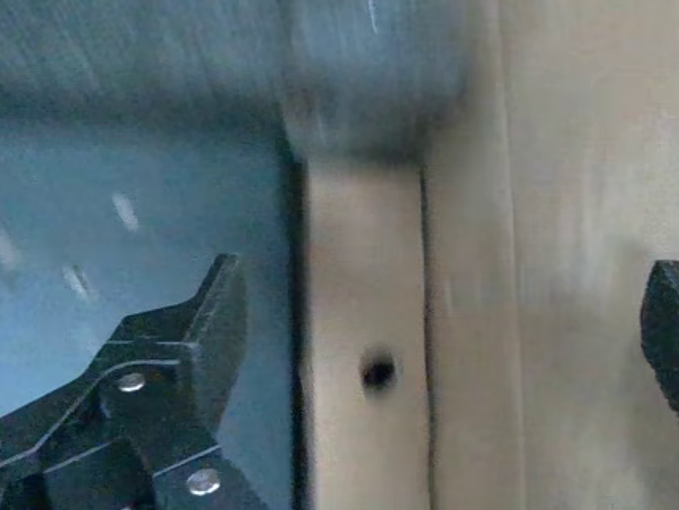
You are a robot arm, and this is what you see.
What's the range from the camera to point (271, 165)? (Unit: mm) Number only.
315

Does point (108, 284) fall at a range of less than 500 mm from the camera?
yes

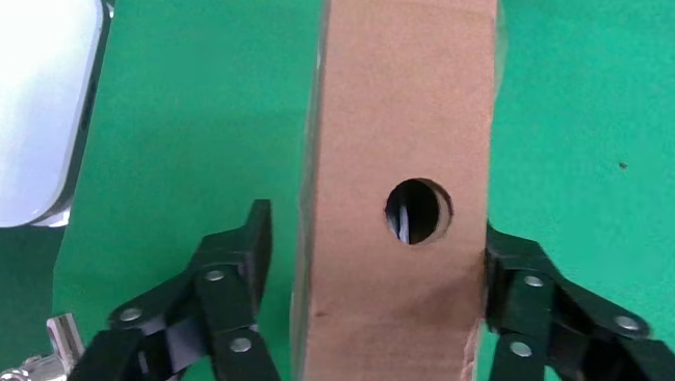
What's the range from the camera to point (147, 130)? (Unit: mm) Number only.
380

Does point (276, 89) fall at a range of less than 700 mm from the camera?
yes

